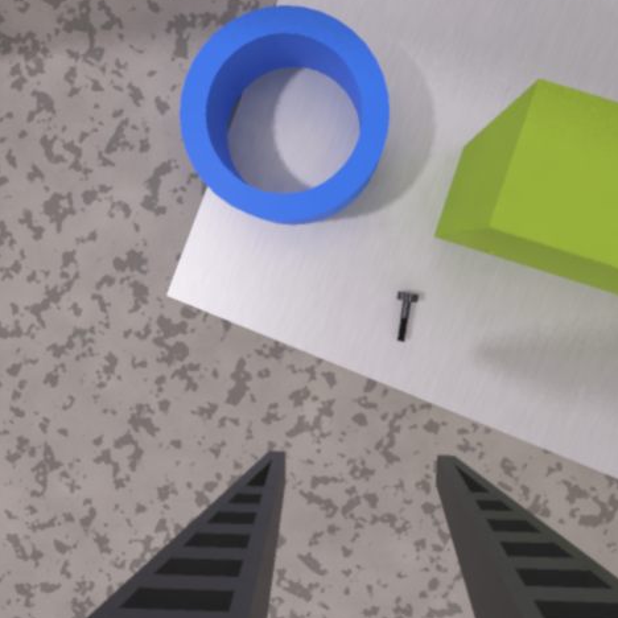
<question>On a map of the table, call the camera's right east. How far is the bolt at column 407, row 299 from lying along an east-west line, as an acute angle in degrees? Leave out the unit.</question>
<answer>82</answer>
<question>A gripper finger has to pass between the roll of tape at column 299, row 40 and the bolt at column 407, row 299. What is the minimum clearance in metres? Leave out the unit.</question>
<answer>0.06</answer>
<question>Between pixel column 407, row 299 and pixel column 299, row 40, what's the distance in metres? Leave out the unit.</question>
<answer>0.14</answer>
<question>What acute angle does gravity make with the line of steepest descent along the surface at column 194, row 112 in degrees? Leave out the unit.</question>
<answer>90</answer>
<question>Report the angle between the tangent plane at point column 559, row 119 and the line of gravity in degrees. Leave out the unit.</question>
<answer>90</answer>
